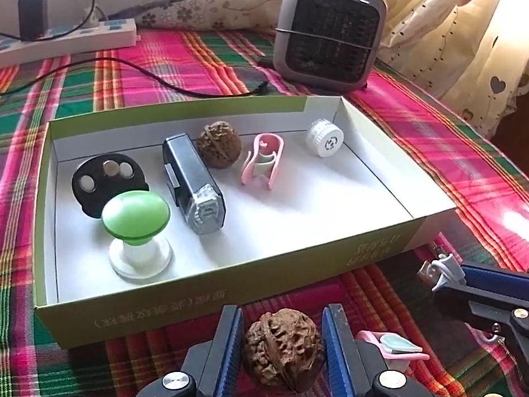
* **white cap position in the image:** (325, 137)
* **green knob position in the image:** (136, 221)
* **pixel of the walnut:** (283, 357)
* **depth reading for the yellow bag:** No yellow bag visible
